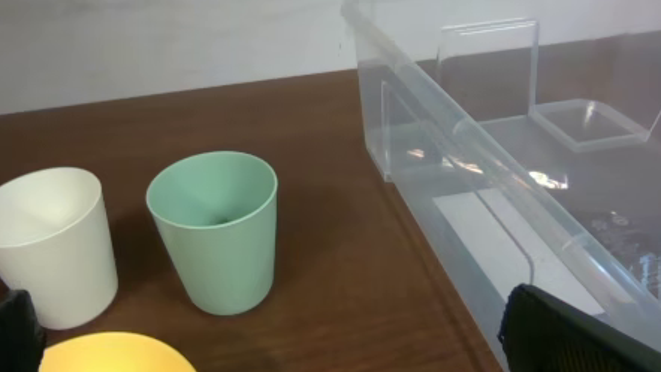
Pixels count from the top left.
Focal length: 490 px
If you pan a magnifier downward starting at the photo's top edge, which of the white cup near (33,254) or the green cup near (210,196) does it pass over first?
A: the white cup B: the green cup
B
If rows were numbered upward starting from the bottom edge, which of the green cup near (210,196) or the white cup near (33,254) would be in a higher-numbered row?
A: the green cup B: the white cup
A
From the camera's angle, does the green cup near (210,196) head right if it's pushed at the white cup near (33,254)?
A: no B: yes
A
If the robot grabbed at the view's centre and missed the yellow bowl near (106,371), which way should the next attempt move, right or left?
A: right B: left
B
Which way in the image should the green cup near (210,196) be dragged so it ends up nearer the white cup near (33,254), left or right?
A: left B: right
A
